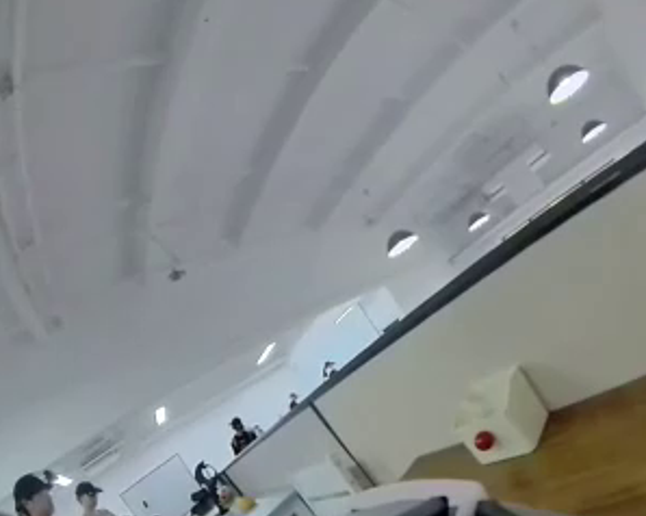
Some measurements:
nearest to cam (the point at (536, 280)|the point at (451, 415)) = point at (536, 280)
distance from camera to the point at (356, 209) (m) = 5.22
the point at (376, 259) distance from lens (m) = 5.60
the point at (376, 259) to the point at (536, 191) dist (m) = 2.84
